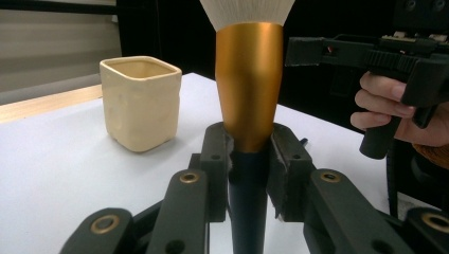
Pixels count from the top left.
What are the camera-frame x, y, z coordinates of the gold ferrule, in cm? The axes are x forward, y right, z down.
(7.1, 0.7, -2.0)
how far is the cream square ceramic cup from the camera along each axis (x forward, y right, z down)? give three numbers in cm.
(25.8, -9.4, -5.2)
